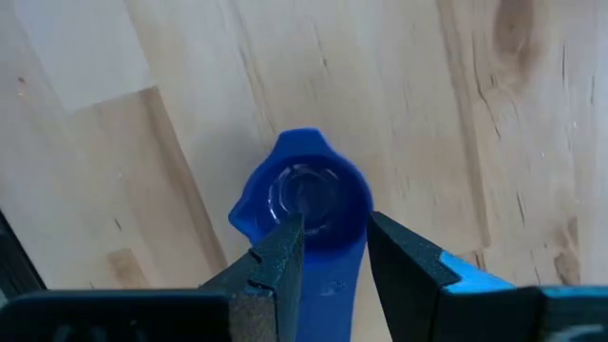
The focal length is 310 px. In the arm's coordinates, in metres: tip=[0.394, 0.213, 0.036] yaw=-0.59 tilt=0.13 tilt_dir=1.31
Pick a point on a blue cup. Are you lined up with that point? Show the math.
Blue cup: pixel (307, 183)
Going straight down, the gripper lands at: (337, 201)
Gap right in the picture ≈ -0.013 m
Gap up in the picture ≈ 0.007 m
Picture right, in the arm's axes = (cos(yaw), sin(yaw)) = (cos(-0.59), sin(-0.59)) = (0.831, -0.556)
Picture up, in the arm's axes = (-sin(yaw), cos(yaw)) = (0.556, 0.831)
Move = gap right · picture right + gap up · picture up = -0.013 · (0.831, -0.556) + 0.007 · (0.556, 0.831) = (-0.007, 0.013) m
Target = tip + move = (0.394, 0.213) + (-0.007, 0.013) = (0.387, 0.226) m
Distance to move = √((-0.007)² + 0.013²) = 0.015 m
Lined up (within 0.02 m)? 0.015 < 0.02, so yes
